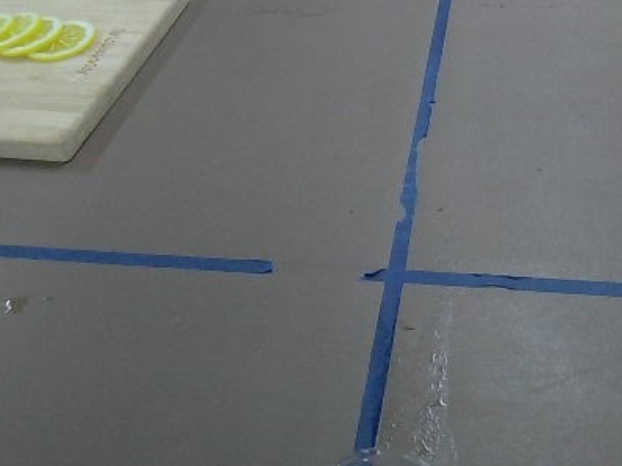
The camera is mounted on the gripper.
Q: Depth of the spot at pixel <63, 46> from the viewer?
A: From where the picture was taken, the spot at pixel <63, 46> is about 59.9 cm away.
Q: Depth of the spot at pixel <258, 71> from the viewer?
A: From where the picture was taken, the spot at pixel <258, 71> is about 58.3 cm away.
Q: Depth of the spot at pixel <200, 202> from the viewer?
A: From where the picture was taken, the spot at pixel <200, 202> is about 47.4 cm away.
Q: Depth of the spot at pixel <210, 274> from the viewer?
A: From where the picture was taken, the spot at pixel <210, 274> is about 42.5 cm away.
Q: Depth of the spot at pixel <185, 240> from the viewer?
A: From where the picture was taken, the spot at pixel <185, 240> is about 44.9 cm away.
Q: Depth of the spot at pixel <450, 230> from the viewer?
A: From where the picture was taken, the spot at pixel <450, 230> is about 42.7 cm away.
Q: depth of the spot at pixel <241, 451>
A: As far as I can tell, the spot at pixel <241, 451> is 33.7 cm from the camera.
